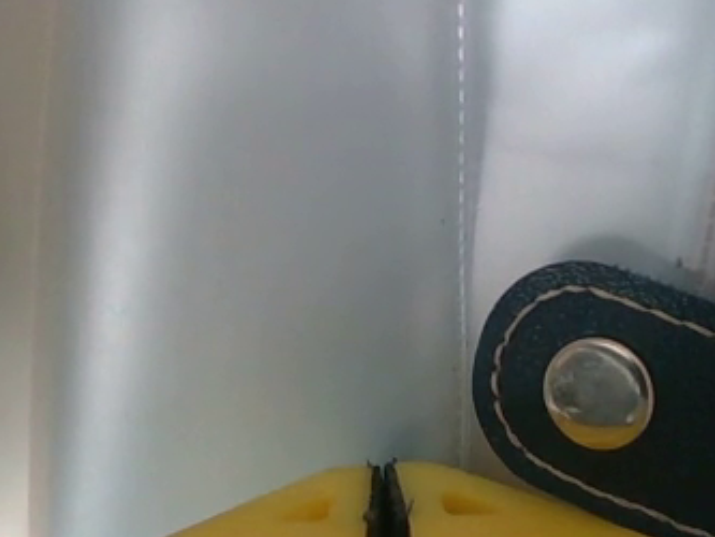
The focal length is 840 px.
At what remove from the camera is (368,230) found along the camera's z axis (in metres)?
0.086

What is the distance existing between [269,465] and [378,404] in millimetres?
14

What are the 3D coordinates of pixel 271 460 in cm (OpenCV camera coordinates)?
(-0.9, 2.0, 9.1)

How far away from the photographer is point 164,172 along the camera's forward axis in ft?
0.289

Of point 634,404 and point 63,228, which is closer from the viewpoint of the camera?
point 634,404

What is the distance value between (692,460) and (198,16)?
63 millimetres

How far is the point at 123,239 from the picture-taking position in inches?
3.56

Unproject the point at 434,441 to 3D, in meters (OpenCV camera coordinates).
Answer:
(0.008, 0.018, 0.090)

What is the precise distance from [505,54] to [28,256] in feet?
0.197

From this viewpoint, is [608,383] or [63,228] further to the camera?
[63,228]

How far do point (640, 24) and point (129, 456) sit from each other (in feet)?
0.228

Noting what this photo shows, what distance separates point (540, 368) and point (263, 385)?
0.098 ft

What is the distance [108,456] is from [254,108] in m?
0.042

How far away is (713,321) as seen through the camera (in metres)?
0.071

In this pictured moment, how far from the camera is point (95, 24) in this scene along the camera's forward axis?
89 mm

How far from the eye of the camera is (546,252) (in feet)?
0.272

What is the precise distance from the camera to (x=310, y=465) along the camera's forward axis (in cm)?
9.1

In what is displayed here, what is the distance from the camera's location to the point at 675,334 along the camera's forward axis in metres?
0.072

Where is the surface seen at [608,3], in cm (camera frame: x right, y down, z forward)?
(2.4, -2.5, 7.7)

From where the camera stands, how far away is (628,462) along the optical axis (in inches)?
2.97
